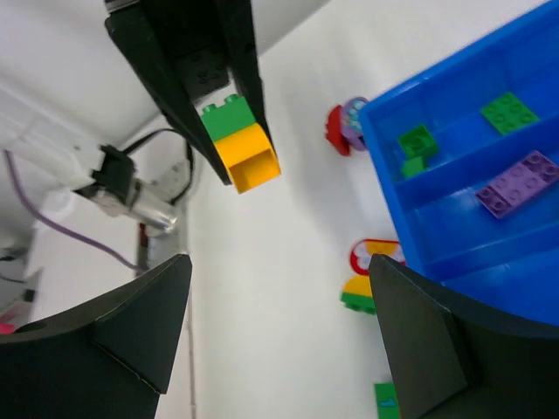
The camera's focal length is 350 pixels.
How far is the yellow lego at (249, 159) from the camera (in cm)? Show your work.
Physical size ≈ 3.6 cm
Endpoints: (236, 132), (261, 182)
Size in the image = sqrt((261 - 236)^2 + (182 - 132)^2) = 56 px
Depth = focal length * physical size / size in the image = 350 * 3.6 / 56 = 22.5 cm
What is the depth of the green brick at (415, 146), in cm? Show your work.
Physical size ≈ 3.1 cm
Endpoints: (405, 153), (431, 137)
Size in the image = sqrt((431 - 405)^2 + (153 - 137)^2) = 31 px
Depth = focal length * physical size / size in the image = 350 * 3.1 / 31 = 35.0 cm
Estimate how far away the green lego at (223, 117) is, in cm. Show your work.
Physical size ≈ 3.2 cm
Endpoints: (205, 127), (248, 106)
Size in the image = sqrt((248 - 205)^2 + (127 - 106)^2) = 48 px
Depth = focal length * physical size / size in the image = 350 * 3.2 / 48 = 23.3 cm
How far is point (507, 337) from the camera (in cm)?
6.2
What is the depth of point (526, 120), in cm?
31.9
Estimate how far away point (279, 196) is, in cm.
48.9
